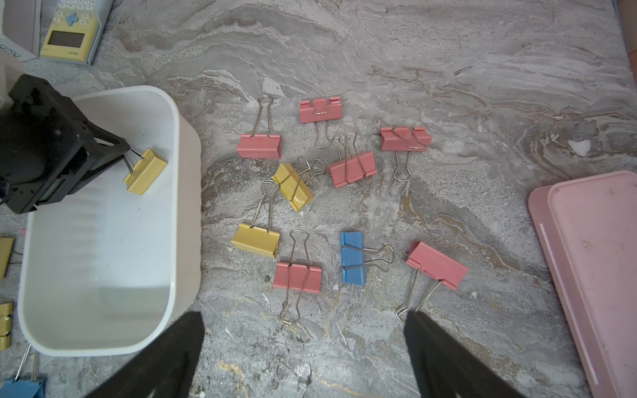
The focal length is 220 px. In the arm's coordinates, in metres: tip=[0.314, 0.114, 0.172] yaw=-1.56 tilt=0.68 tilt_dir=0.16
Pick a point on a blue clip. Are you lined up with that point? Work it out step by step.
Blue clip: at (355, 277)
Spot straight below the gripper: (323, 276)
Error right in the image ≈ 0.033 m
Error up in the image ≈ 0.002 m
Image right, in the arm's axes = (cos(yaw), sin(yaw)) = (cos(-1.56), sin(-1.56)) = (0.011, -1.000)
Image up, in the arm's axes = (-sin(yaw), cos(yaw)) = (1.000, 0.011)
Move = error right × image right + error up × image up = 0.033 × (0.011, -1.000) + 0.002 × (1.000, 0.011) = (0.002, -0.033) m
New position = tip + move = (0.314, 0.114) + (0.002, -0.033) = (0.316, 0.081) m
Length of the move = √(0.002² + (-0.033)²) = 0.033 m
Lined up (within 0.02 m)? 0.033 ≥ 0.02, so no
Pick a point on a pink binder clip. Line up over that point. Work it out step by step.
Pink binder clip: at (262, 145)
Spot straight below the gripper: (323, 276)
Error right in the image ≈ -0.072 m
Error up in the image ≈ 0.141 m
Image right, in the arm's axes = (cos(yaw), sin(yaw)) = (cos(-1.56), sin(-1.56)) = (0.011, -1.000)
Image up, in the arm's axes = (-sin(yaw), cos(yaw)) = (1.000, 0.011)
Move = error right × image right + error up × image up = -0.072 × (0.011, -1.000) + 0.141 × (1.000, 0.011) = (0.140, 0.074) m
New position = tip + move = (0.314, 0.114) + (0.140, 0.074) = (0.454, 0.188) m
Length of the move = √(0.140² + 0.074²) = 0.158 m
Lined up already (within 0.02 m)? 0.158 ≥ 0.02, so no
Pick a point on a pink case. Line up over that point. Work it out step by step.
Pink case: at (562, 214)
Spot straight below the gripper: (323, 276)
Error right in the image ≈ 0.230 m
Error up in the image ≈ 0.062 m
Image right, in the arm's axes = (cos(yaw), sin(yaw)) = (cos(-1.56), sin(-1.56)) = (0.011, -1.000)
Image up, in the arm's axes = (-sin(yaw), cos(yaw)) = (1.000, 0.011)
Move = error right × image right + error up × image up = 0.230 × (0.011, -1.000) + 0.062 × (1.000, 0.011) = (0.065, -0.229) m
New position = tip + move = (0.314, 0.114) + (0.065, -0.229) = (0.379, -0.115) m
Length of the move = √(0.065² + (-0.229)²) = 0.238 m
Lined up already (within 0.02 m)? 0.238 ≥ 0.02, so no
